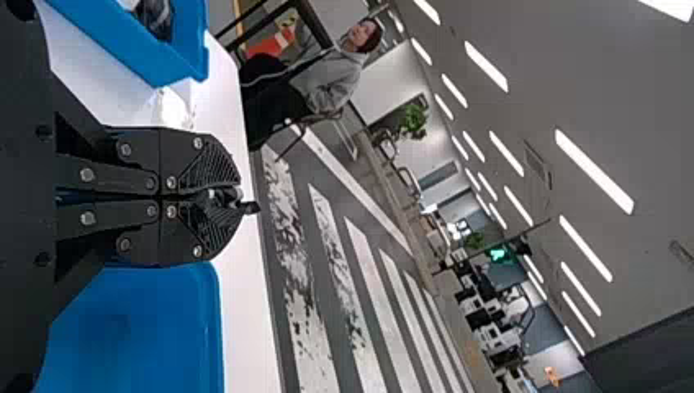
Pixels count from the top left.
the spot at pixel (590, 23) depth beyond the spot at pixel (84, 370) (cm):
262.0
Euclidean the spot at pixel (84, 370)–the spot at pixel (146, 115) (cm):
33.4
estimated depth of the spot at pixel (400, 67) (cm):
784.5
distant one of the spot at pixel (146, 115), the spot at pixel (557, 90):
spot at pixel (557, 90)
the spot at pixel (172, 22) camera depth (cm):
63.4
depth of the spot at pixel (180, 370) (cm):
26.6
